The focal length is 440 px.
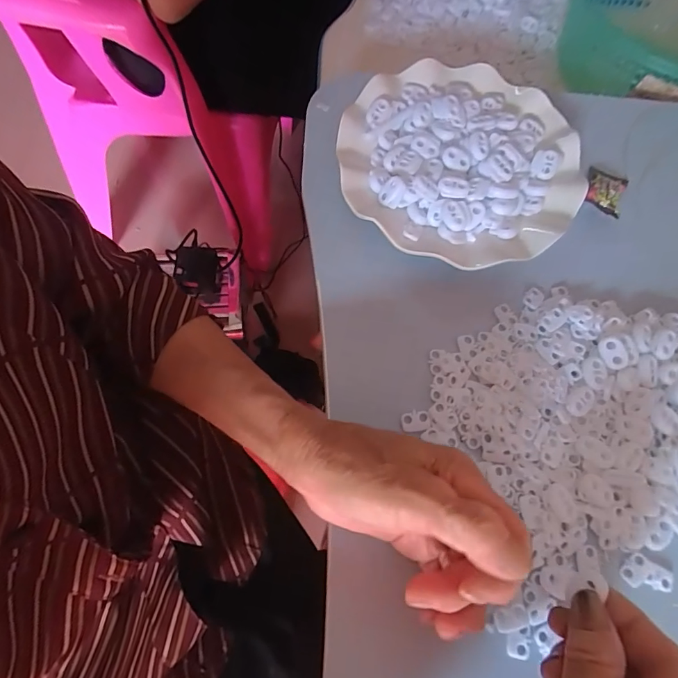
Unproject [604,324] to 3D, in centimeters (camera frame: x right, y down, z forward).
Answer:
(17.9, -1.0, 29.7)

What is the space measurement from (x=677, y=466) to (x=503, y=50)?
445mm

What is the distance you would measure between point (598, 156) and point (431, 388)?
0.25 metres

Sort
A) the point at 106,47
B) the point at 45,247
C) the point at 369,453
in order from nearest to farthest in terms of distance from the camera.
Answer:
the point at 369,453, the point at 45,247, the point at 106,47

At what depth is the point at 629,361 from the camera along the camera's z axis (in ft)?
0.94

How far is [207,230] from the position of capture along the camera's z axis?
1521mm

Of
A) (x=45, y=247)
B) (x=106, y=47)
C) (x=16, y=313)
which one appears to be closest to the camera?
(x=16, y=313)

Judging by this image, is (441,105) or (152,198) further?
(152,198)

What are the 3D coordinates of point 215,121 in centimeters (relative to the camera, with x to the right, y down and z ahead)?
(-21.3, -37.5, 76.5)

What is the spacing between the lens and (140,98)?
723mm

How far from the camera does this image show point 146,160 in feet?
4.70

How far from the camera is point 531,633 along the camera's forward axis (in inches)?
9.41

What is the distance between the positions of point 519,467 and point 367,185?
21.3 centimetres

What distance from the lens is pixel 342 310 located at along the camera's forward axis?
298 millimetres

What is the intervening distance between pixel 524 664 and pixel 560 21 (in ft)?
2.05

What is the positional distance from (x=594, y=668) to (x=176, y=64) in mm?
784

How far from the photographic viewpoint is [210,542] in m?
0.34

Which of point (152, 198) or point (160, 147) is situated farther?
point (152, 198)

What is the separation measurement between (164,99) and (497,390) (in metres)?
0.70

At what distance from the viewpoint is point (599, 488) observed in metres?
0.26

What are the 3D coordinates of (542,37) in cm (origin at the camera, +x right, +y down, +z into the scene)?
(22.2, -32.9, 48.2)

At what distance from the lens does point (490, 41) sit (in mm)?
481

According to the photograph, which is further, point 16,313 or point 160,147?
point 160,147
